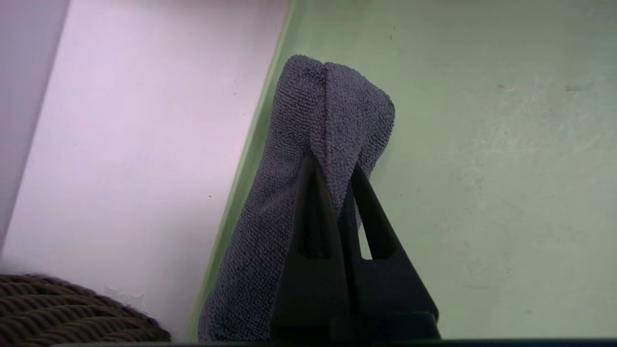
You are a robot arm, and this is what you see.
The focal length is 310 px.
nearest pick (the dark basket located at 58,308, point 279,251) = point 279,251
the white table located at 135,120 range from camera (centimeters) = 21.0
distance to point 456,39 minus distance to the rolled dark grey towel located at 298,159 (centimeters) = 3.7
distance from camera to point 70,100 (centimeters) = 22.1
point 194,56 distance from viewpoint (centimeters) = 20.2
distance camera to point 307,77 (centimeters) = 13.5
